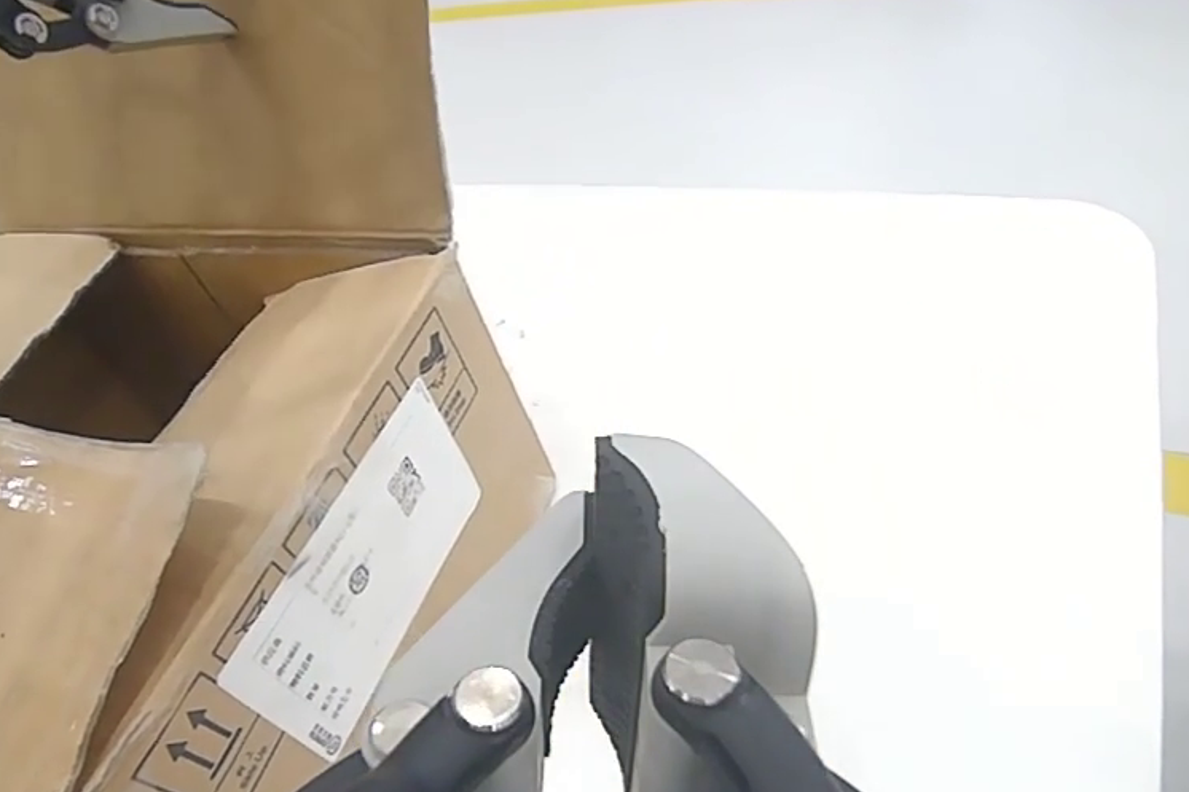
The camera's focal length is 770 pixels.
1. What size is the white label near column 310, row 665 along its longest edge? No need to be exact.
about 126 mm
2. Guess how far the white label near column 310, row 665 is from the lens. No need to be exact.
about 268 mm
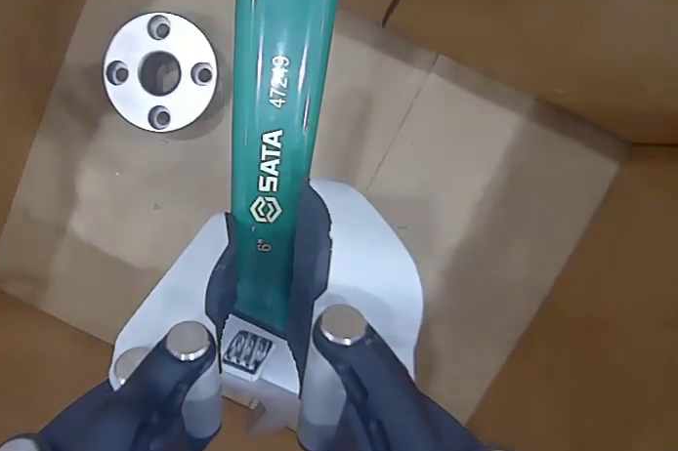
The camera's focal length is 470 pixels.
3. Guess how far the round metal flange near column 159, row 72 is from the lens. No need to be exact.
about 232 mm
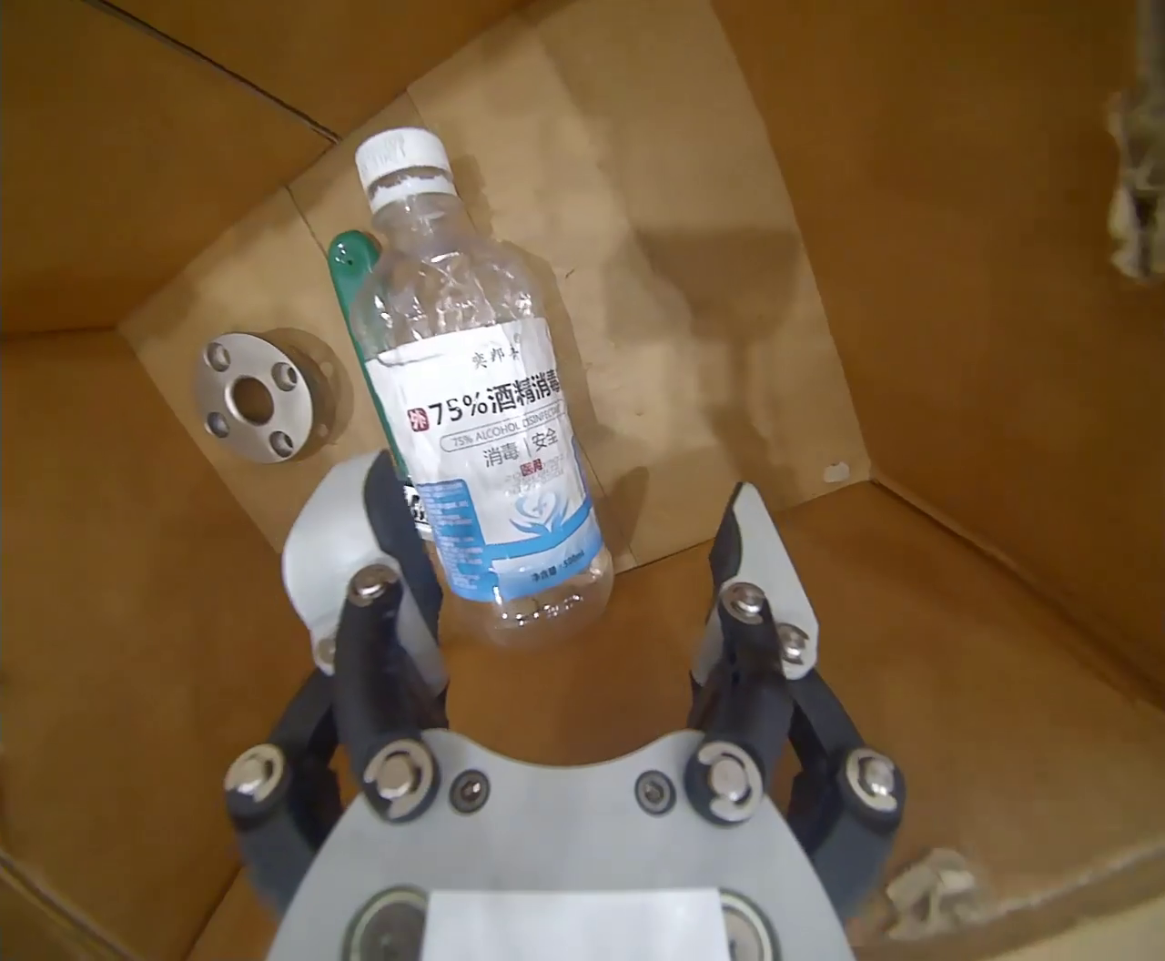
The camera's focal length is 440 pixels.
4. Guess how far the round metal flange near column 252, row 395 is from the lens. No need to be exact.
about 195 mm
